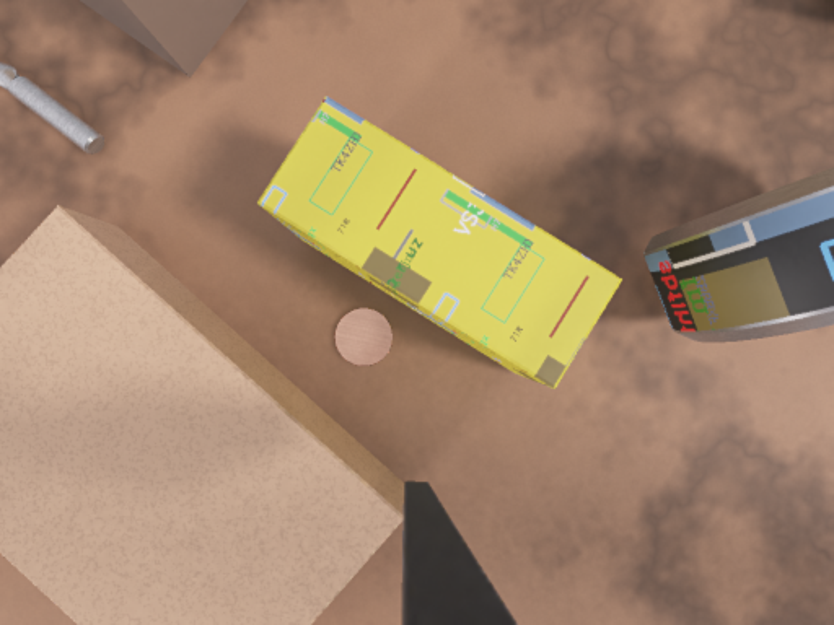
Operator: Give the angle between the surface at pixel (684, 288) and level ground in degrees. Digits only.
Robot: 83
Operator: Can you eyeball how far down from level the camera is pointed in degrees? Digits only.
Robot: 88
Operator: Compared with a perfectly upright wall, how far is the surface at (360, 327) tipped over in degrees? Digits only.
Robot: 90
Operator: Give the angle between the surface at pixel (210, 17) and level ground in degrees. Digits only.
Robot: 90
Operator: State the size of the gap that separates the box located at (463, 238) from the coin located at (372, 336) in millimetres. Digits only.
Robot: 8
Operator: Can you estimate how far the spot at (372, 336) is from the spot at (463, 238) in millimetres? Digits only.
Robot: 68
